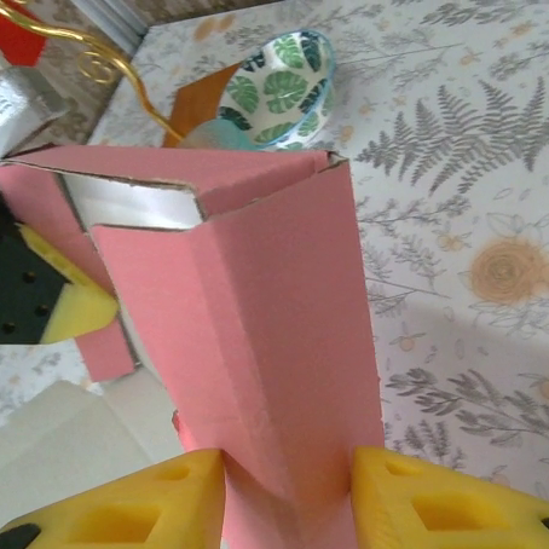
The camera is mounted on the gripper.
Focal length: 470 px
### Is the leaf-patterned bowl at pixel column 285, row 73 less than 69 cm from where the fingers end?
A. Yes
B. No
A

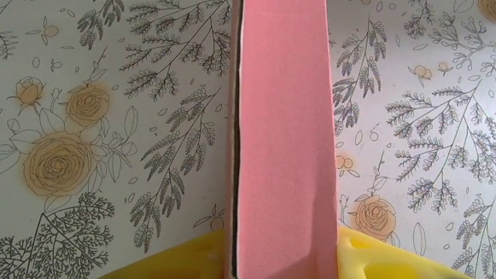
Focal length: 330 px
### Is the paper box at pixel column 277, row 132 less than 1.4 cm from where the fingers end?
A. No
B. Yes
A

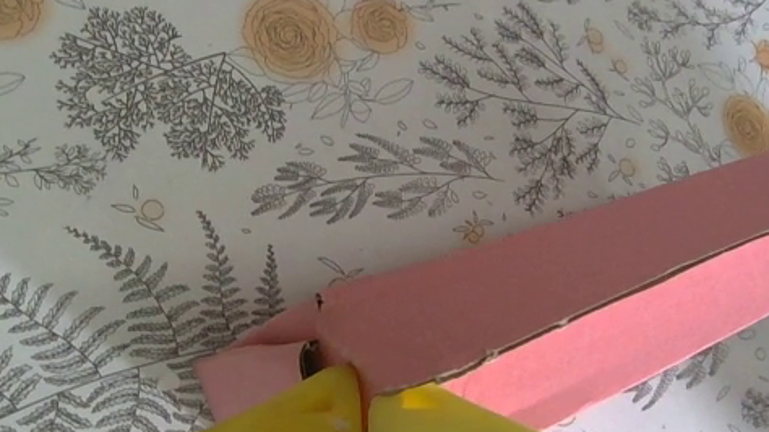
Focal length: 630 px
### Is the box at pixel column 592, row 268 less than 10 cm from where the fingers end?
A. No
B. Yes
B

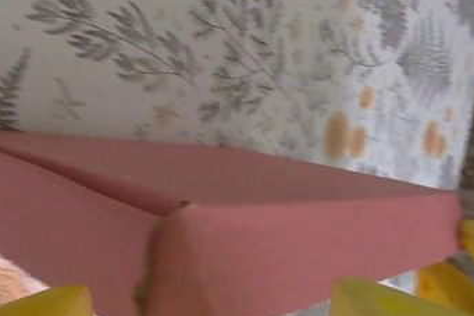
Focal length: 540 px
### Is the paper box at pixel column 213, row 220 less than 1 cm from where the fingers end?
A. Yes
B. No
B

